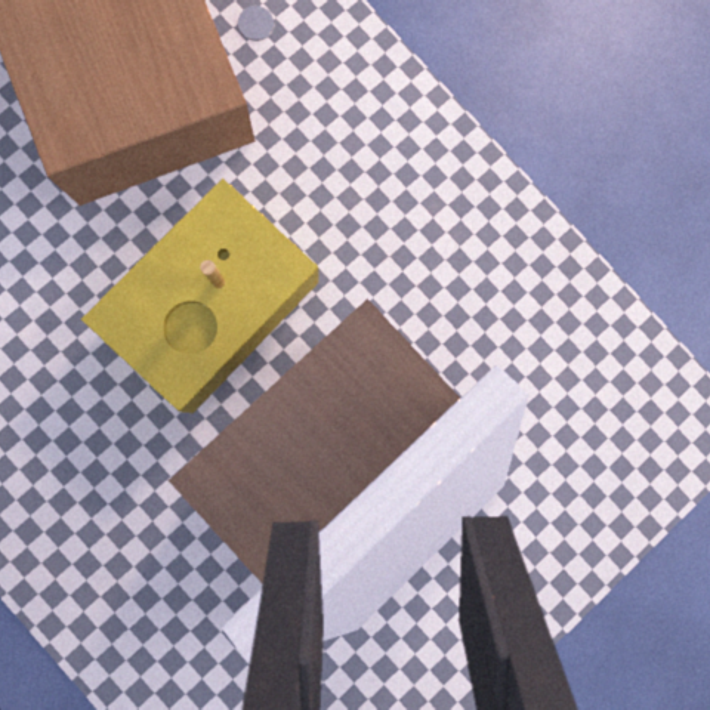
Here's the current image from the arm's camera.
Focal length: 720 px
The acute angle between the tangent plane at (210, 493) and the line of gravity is 90 degrees.
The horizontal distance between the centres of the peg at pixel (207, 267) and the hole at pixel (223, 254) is 1.5 cm.
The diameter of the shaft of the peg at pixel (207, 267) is 0.7 cm.
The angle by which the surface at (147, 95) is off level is 0 degrees.
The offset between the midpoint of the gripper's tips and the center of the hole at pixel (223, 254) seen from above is 12.6 cm.
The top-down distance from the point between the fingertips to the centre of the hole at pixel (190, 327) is 10.5 cm.
